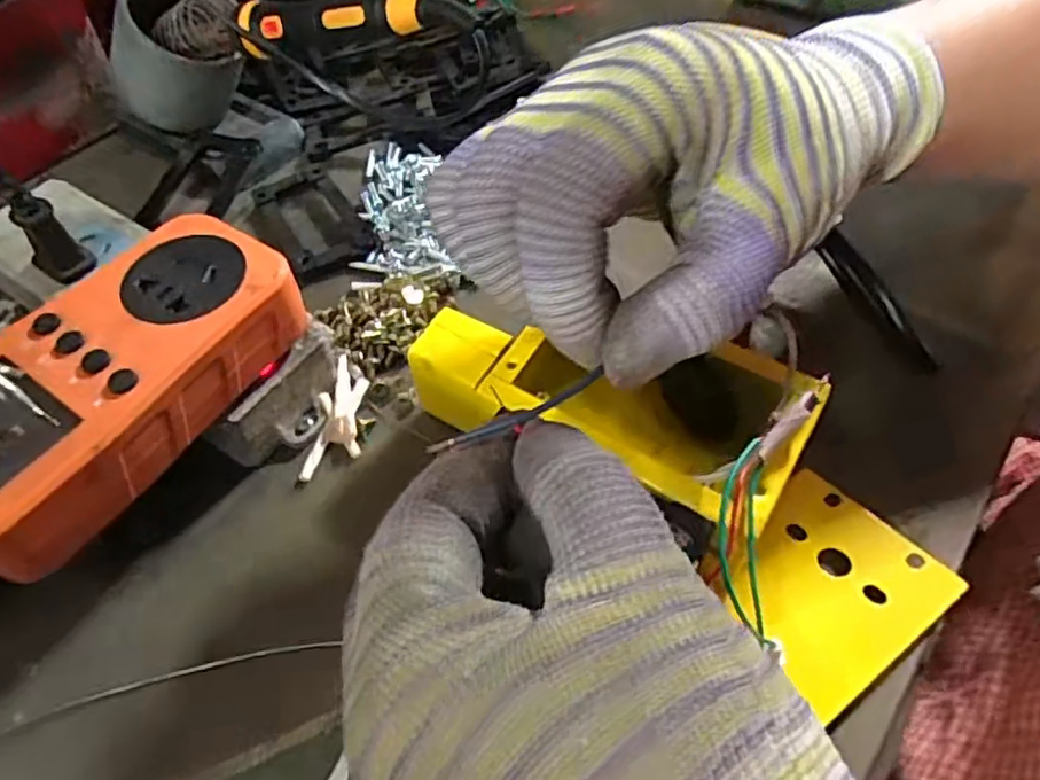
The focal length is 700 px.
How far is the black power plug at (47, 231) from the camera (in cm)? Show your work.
Edges: (12, 197), (80, 279)
Actual span: about 4.3 cm
Span in pixels = sqrt((80 - 12)^2 + (279 - 197)^2) = 107 px
Depth = focal length * actual span / span in pixels = 700 * 4.3 / 107 = 28.1 cm
